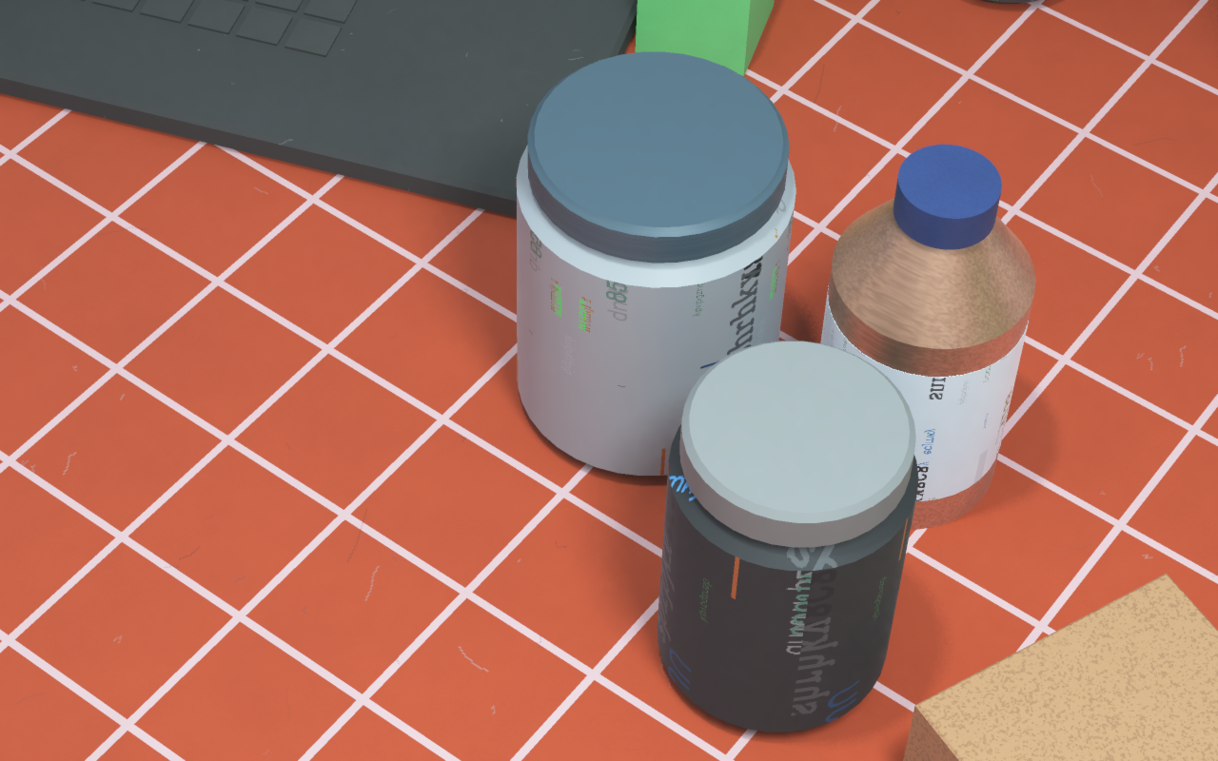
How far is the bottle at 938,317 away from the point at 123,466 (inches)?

10.6

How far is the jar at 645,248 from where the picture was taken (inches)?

29.6

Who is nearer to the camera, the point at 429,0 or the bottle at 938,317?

bottle at 938,317

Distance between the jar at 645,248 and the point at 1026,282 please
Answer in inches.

4.5

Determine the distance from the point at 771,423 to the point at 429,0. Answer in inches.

12.3

